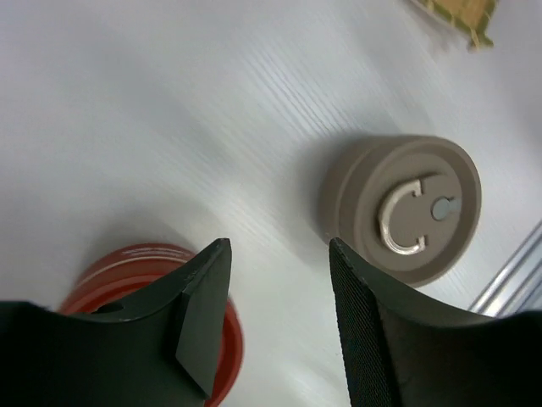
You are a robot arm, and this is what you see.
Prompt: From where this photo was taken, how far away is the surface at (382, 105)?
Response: Roughly 28.1cm.

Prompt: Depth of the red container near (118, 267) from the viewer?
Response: Roughly 19.6cm.

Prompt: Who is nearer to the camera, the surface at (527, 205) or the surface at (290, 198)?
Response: The surface at (290, 198).

